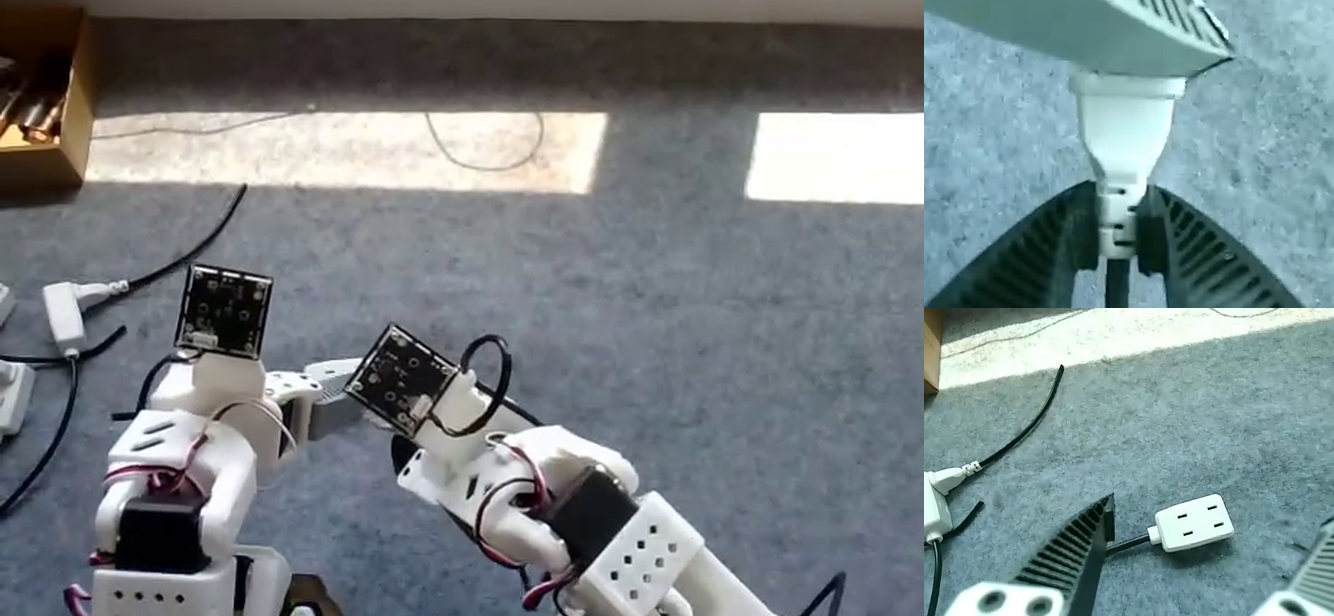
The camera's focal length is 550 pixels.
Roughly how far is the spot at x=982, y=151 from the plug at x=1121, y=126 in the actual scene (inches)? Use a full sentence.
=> The plug at x=1121, y=126 lies at a distance from the spot at x=982, y=151 of about 4.0 inches.
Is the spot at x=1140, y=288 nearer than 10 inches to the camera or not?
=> yes
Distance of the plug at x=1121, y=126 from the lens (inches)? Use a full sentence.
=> In this image, the depth of the plug at x=1121, y=126 is roughly 4.5 inches.
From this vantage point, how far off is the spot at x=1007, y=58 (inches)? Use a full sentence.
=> The spot at x=1007, y=58 has a depth from the camera of 8.3 inches.
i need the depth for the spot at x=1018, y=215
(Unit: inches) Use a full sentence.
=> The z-distance from the camera to the spot at x=1018, y=215 is 7.9 inches.
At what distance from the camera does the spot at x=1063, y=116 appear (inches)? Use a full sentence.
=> Measured from the camera, the spot at x=1063, y=116 is 8.2 inches away.
